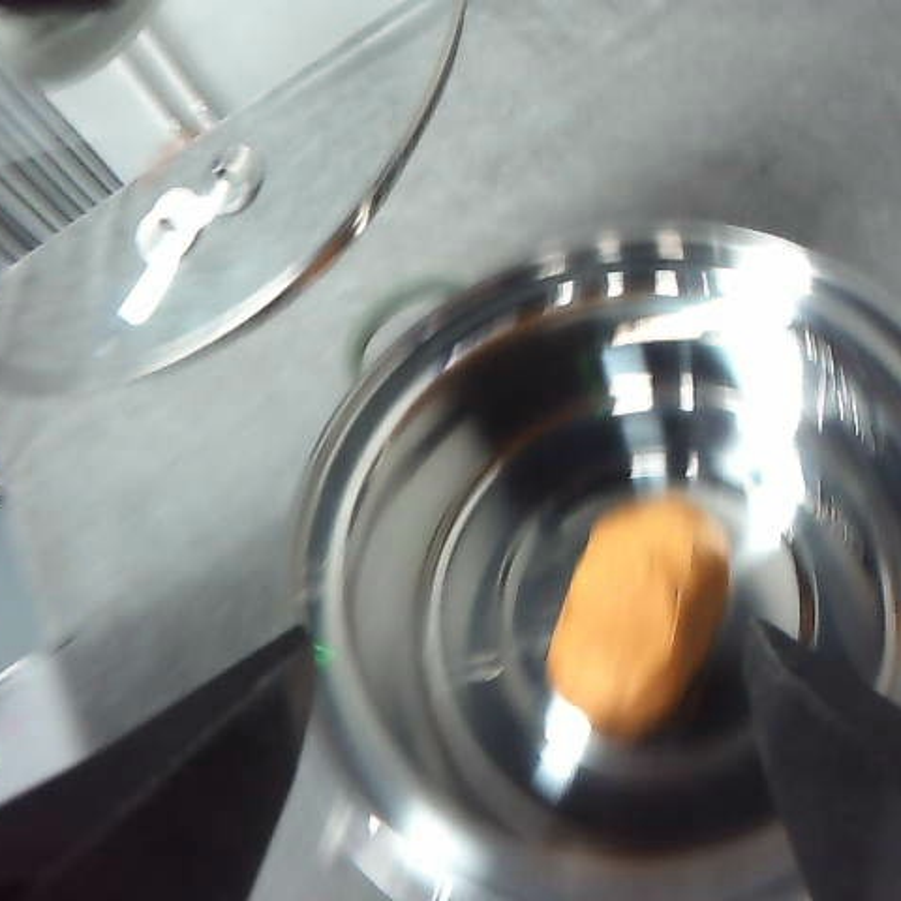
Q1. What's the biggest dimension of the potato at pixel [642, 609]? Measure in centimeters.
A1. ~9.1 cm

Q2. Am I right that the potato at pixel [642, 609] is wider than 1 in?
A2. yes

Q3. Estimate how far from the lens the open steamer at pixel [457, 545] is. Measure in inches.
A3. ~15.2 in

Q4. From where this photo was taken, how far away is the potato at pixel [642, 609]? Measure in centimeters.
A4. ~29.6 cm

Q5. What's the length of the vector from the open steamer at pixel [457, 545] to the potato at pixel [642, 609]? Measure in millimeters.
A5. ~116 mm

